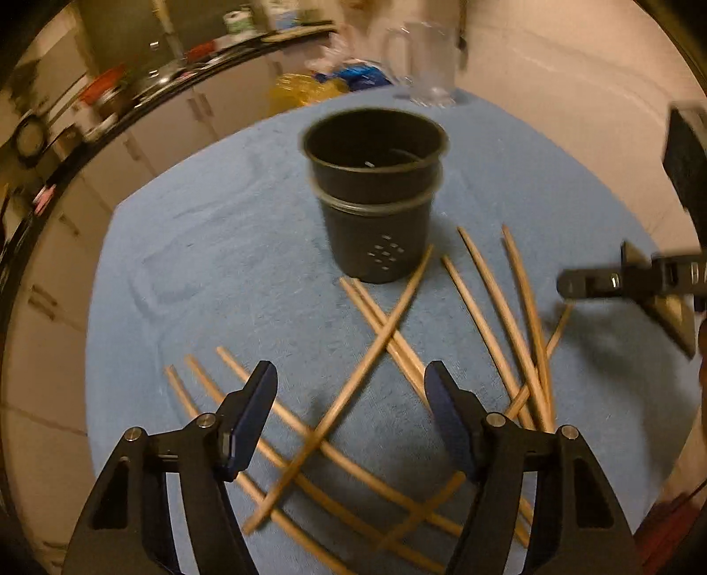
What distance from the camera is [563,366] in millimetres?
145

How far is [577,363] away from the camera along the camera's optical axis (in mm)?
143

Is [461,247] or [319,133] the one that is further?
[461,247]

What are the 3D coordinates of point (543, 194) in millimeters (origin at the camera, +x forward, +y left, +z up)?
(228, -210, 110)

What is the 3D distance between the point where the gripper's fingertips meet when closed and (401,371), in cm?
4.7

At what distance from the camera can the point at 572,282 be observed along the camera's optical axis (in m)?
0.119

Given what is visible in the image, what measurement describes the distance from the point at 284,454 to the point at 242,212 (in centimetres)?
22.7

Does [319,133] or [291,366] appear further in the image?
[291,366]

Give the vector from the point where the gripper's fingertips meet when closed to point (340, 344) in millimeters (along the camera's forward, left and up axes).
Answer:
(46, 7, 2)

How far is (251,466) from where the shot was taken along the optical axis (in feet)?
0.459

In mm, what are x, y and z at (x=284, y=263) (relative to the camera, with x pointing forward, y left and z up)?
(216, 54, 25)

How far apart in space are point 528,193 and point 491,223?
0.078 metres

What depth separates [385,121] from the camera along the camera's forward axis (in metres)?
0.148

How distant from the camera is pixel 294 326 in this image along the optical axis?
0.187 meters

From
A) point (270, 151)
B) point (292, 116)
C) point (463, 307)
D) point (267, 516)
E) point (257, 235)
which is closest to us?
point (267, 516)

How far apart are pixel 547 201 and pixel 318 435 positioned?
0.301 meters

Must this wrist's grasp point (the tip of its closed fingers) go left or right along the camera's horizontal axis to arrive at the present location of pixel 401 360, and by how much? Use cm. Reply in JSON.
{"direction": "right", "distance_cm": 3.1}

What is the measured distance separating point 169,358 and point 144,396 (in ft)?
0.143

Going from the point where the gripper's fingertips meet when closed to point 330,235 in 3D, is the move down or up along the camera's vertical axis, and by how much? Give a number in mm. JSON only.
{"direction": "up", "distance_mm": 75}

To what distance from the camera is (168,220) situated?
0.278 meters

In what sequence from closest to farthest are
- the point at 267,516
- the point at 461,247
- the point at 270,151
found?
the point at 267,516 < the point at 461,247 < the point at 270,151

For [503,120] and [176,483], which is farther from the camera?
[503,120]

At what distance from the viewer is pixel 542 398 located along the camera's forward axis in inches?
5.13

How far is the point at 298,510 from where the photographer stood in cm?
12.4

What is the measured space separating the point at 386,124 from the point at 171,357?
0.778ft

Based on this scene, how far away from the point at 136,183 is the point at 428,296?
1.544 meters

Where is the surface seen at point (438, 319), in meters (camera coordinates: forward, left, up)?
(0.177, -0.059, -0.016)
